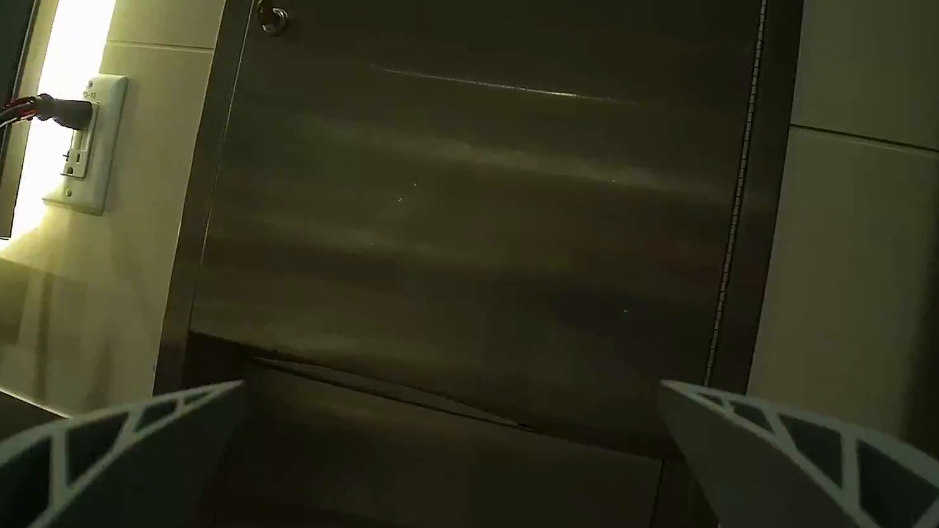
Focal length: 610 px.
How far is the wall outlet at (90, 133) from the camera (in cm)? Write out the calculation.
Real size ≈ 11.9 cm
Edge pixels: (72, 208), (105, 75)
Size in pixels = √((105 - 72)² + (208 - 75)²) = 137 px
Distance from the camera = focal length × real size / size in pixels = 610 × 11.9 / 137 = 53.0 cm
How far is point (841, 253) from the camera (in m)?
0.39
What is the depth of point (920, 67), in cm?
38.5
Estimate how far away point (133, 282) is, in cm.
49.6
